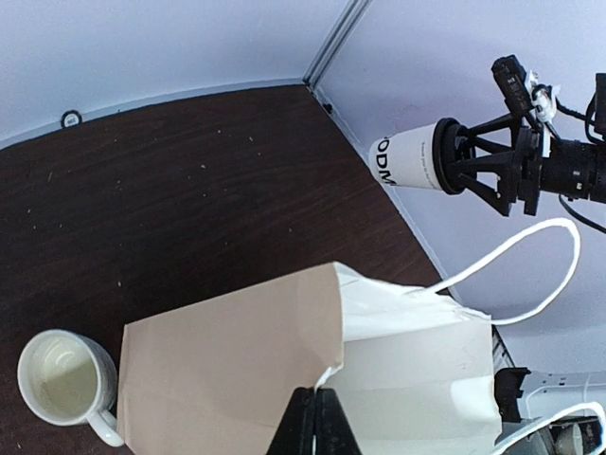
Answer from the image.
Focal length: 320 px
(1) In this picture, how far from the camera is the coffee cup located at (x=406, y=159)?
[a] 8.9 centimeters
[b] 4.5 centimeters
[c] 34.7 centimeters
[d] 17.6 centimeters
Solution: c
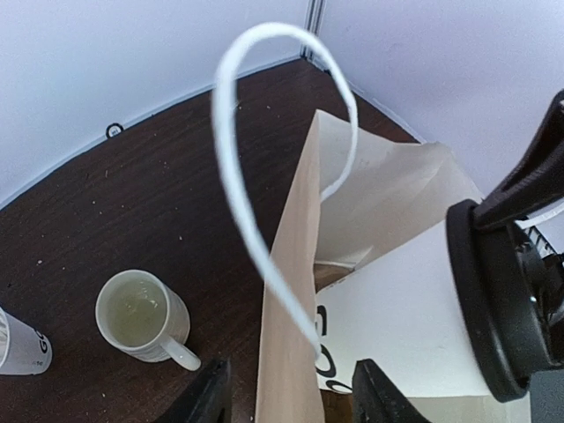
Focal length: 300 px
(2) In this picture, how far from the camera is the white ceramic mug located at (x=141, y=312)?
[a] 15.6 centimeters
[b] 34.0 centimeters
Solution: b
